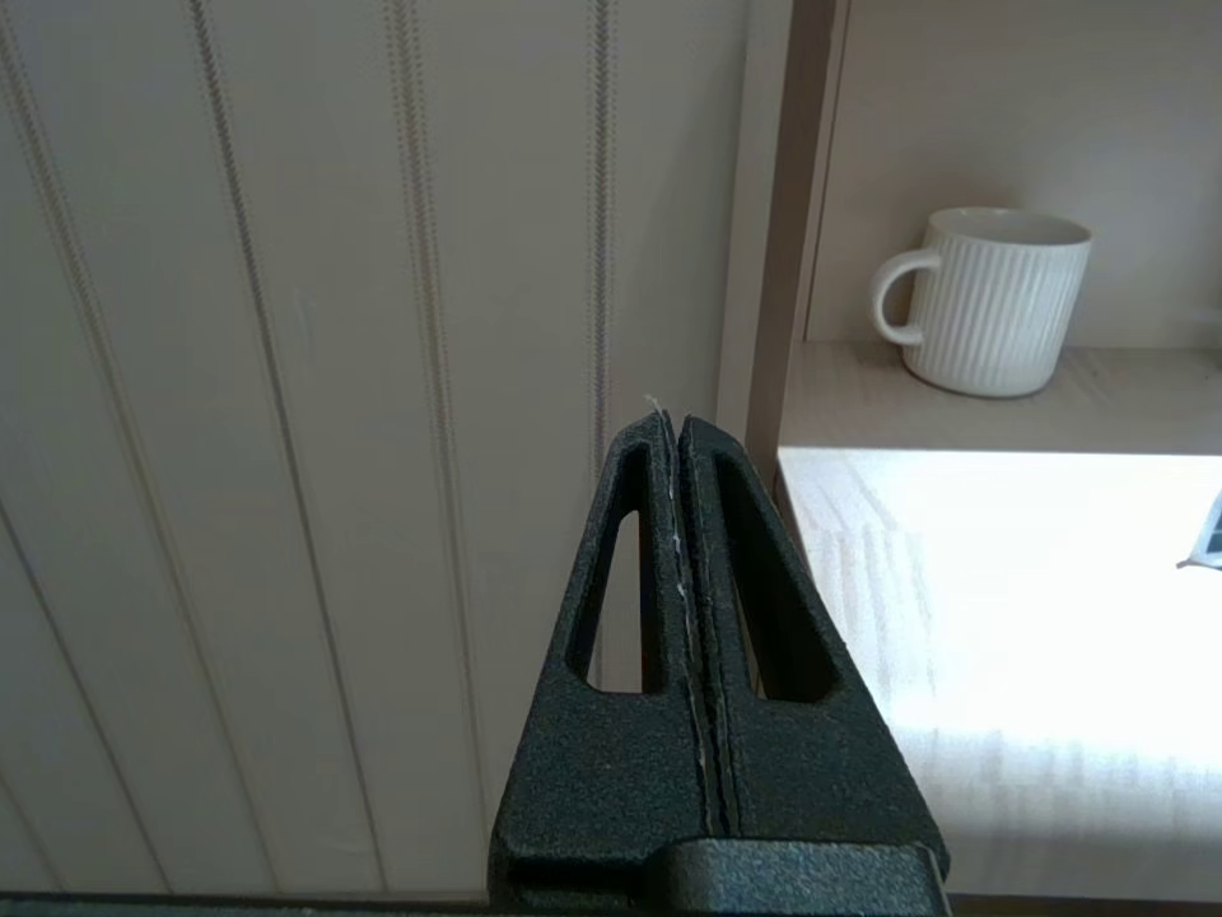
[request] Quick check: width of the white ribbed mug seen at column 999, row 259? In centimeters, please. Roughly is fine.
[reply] approx. 10 centimeters
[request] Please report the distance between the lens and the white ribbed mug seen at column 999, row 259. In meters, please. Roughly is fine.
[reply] approx. 0.43 meters
